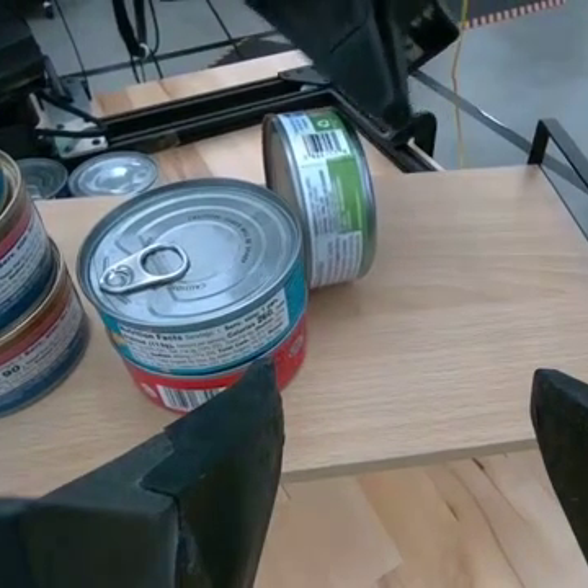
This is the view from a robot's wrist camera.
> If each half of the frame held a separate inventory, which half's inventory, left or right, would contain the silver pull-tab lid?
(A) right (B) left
(B)
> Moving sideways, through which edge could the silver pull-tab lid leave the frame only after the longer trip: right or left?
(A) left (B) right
(B)
